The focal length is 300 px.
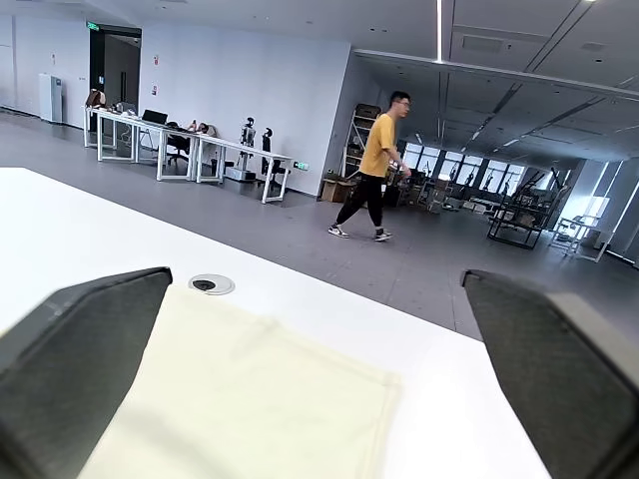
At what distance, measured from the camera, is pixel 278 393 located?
0.261 meters

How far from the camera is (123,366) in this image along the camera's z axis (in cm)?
7.5

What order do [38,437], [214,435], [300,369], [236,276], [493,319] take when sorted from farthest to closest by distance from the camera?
[236,276]
[300,369]
[214,435]
[493,319]
[38,437]

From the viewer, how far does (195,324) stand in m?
0.323

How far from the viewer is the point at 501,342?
0.256 ft

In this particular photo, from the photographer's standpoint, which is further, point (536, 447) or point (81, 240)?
point (81, 240)

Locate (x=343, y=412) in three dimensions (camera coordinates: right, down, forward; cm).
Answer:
(2.1, 13.1, 25.5)

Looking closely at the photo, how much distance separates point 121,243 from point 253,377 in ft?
1.118

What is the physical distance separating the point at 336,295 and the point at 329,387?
0.620ft

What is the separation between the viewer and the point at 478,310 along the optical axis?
91 mm

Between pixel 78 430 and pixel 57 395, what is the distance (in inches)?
0.40

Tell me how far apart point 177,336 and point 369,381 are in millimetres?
195

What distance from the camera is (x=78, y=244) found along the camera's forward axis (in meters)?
0.437

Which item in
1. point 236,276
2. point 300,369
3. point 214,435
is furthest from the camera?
point 236,276

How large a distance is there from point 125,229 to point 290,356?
403 mm

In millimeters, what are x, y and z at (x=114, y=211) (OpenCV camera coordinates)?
(-393, -89, 586)

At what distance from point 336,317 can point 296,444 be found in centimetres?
19.2

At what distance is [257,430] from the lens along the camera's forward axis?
0.731 ft

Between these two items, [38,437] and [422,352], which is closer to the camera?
[38,437]

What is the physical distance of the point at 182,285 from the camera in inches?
15.46

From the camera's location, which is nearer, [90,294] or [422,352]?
[90,294]

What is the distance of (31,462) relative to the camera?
0.153ft

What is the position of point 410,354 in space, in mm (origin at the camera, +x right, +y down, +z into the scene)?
(108, 114, 354)
